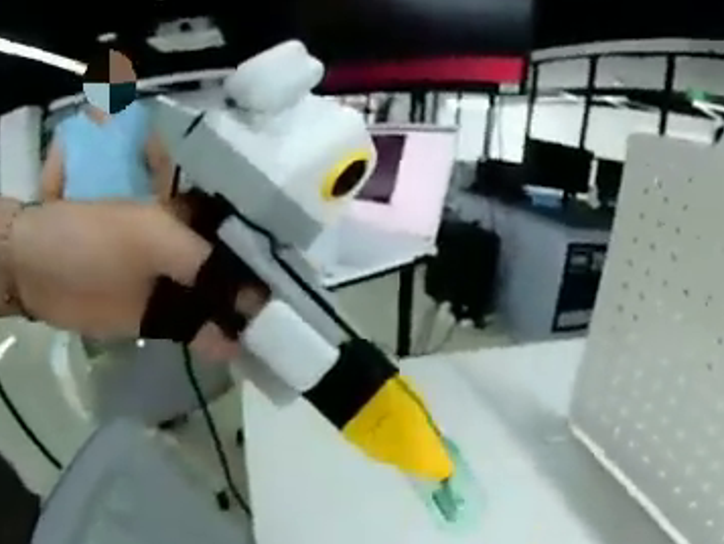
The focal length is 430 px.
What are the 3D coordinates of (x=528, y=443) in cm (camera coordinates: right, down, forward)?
(19.4, 19.8, 44.8)

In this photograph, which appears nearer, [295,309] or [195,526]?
[295,309]

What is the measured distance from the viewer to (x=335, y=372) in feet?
0.496

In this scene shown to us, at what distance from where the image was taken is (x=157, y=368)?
4.002ft

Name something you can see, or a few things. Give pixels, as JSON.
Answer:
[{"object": "person", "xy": [108, 143]}]

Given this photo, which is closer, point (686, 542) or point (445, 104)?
point (686, 542)

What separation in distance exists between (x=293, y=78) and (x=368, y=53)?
0.693 metres

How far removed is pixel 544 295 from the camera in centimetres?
227.7

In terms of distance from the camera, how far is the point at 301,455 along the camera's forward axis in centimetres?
43.8

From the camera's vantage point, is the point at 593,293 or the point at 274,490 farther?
the point at 593,293

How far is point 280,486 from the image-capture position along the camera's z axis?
394mm

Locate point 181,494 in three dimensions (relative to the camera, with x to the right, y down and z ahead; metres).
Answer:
(-0.149, 0.161, 0.284)

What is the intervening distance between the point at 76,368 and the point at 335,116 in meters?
1.430

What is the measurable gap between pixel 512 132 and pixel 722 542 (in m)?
5.516

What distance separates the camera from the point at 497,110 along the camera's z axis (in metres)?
5.263

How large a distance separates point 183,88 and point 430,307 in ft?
14.696

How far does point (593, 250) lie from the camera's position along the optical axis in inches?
84.85

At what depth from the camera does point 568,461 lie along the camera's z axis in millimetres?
413
